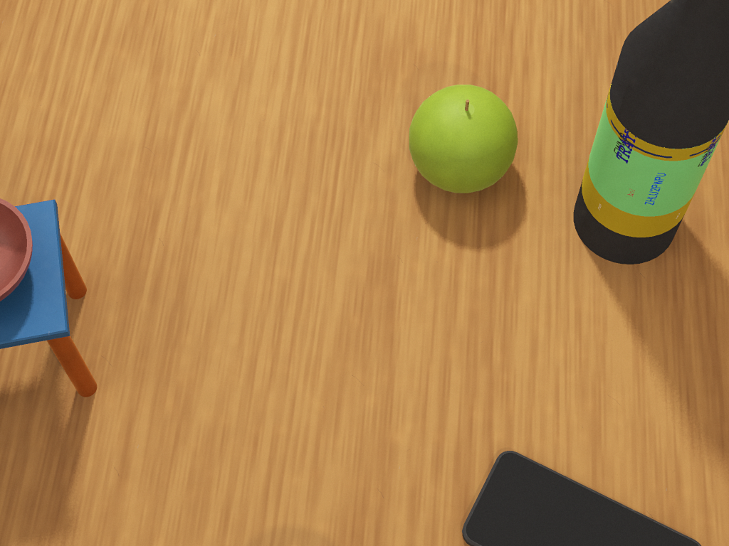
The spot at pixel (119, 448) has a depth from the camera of 77.7 cm.
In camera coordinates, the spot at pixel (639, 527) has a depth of 74.1 cm.
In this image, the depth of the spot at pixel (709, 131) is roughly 69.8 cm.
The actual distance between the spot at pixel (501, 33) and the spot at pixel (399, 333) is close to 28.3 cm.
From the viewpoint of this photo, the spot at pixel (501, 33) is 94.1 cm away.
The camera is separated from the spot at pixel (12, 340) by 69.6 cm.
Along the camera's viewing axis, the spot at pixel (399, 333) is 81.5 cm out.
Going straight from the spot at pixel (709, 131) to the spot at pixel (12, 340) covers 44.0 cm.
